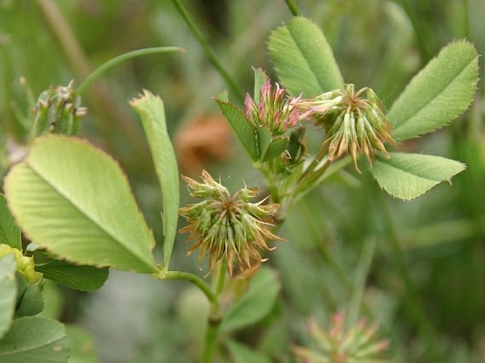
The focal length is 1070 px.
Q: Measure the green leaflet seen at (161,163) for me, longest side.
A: 1.8 cm
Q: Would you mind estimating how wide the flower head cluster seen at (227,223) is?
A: 1.2 cm
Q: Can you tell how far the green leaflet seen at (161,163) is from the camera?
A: 10.6 cm
